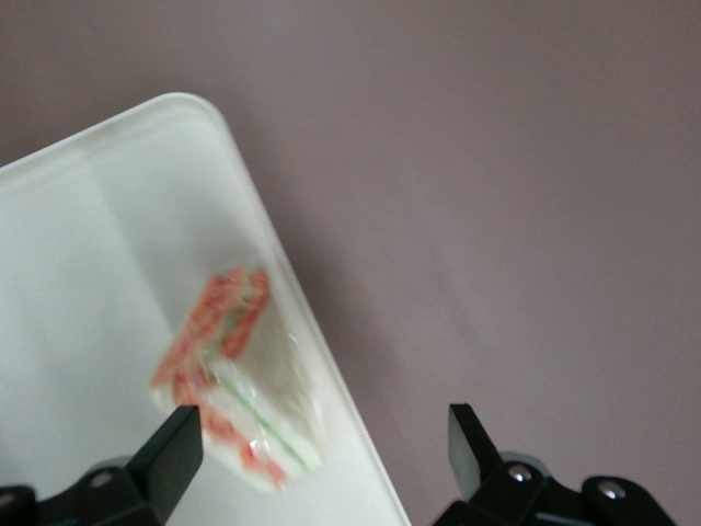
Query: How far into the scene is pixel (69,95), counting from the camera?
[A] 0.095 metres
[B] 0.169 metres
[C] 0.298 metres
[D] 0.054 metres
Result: [C] 0.298 metres
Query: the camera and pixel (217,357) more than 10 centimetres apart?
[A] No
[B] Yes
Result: [B] Yes
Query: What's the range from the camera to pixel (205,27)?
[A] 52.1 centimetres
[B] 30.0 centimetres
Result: [B] 30.0 centimetres
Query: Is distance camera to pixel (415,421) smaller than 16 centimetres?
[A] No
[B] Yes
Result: [A] No
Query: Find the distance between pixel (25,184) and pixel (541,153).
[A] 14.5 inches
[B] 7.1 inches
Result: [A] 14.5 inches
